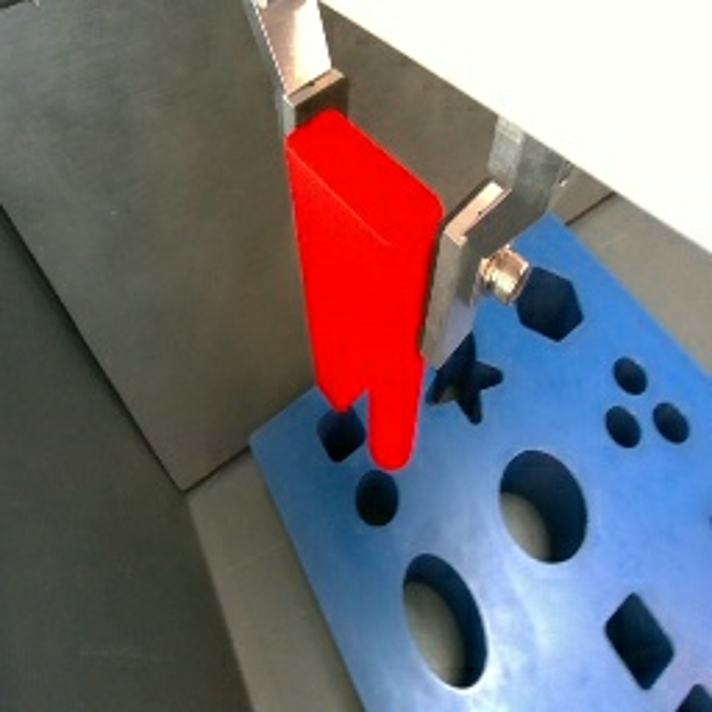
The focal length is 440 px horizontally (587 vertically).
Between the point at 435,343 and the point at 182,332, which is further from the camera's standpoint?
the point at 182,332

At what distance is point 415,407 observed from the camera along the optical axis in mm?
163

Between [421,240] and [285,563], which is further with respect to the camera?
[285,563]

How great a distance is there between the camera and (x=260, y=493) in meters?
0.272

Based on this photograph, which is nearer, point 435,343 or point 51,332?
point 435,343

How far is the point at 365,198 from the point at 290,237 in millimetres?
160

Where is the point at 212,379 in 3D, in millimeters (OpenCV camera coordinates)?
(-82, 9, 264)

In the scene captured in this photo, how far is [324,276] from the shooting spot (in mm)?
145

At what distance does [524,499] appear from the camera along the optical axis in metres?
0.264

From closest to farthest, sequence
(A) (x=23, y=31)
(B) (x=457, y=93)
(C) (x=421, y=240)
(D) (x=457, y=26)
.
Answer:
(D) (x=457, y=26)
(C) (x=421, y=240)
(A) (x=23, y=31)
(B) (x=457, y=93)

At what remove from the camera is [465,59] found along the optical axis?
80 millimetres

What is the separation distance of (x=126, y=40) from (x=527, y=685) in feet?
0.985

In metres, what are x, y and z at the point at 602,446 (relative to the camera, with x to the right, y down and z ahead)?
(0.133, 0.034, 0.226)

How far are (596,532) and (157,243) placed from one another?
10.04 inches

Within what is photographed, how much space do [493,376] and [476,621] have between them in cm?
10.1

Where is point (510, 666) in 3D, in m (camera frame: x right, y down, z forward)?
(0.071, 0.100, 0.187)

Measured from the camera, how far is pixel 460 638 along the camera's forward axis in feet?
0.764

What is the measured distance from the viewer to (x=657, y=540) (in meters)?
0.207

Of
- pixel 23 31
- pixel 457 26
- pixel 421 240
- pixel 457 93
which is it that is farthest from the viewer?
pixel 457 93

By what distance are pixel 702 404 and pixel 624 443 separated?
0.137ft

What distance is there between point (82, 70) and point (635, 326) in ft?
1.057

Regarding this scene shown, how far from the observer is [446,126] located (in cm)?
29.6

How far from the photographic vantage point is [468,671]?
220 mm
